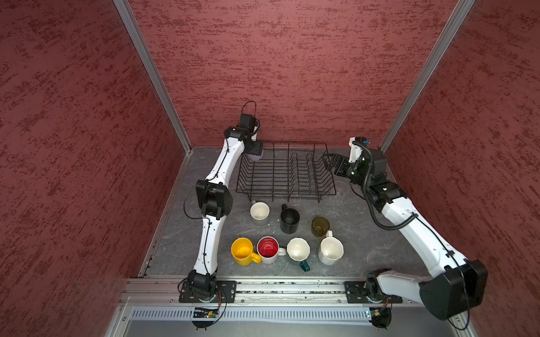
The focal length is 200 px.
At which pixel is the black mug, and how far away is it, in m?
(289, 217), 0.913 m
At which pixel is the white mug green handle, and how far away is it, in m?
(298, 249), 0.825 m
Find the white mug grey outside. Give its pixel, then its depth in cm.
(258, 210), 90.9 cm
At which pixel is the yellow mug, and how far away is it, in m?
(242, 248), 0.840 m
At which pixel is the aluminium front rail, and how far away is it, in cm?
(250, 290), 76.5 cm
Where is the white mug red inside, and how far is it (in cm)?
(268, 248), 85.6 cm
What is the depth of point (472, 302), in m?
0.417
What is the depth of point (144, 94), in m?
0.874
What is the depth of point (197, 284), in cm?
65.3
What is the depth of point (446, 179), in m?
0.811
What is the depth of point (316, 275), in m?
0.798
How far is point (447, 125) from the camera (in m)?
0.815
